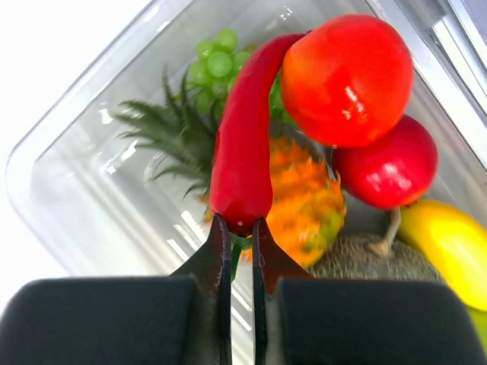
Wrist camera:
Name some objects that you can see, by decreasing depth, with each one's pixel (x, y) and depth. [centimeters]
1. clear plastic bin: [83, 189]; 31.6 cm
2. green fruit: [286, 119]; 24.7 cm
3. green fruit: [205, 98]; 24.6 cm
4. green fruit: [220, 106]; 24.2 cm
5. green fruit: [219, 87]; 23.8 cm
6. green fruit: [205, 48]; 23.7 cm
7. green fruit: [198, 71]; 23.6 cm
8. green fruit: [227, 39]; 23.4 cm
9. yellow banana: [451, 239]; 23.4 cm
10. green fruit: [241, 57]; 23.2 cm
11. green fruit: [219, 64]; 22.8 cm
12. green grape bunch: [218, 64]; 22.8 cm
13. red tomato: [396, 169]; 21.3 cm
14. orange pineapple: [307, 213]; 19.6 cm
15. red tomato: [348, 81]; 14.5 cm

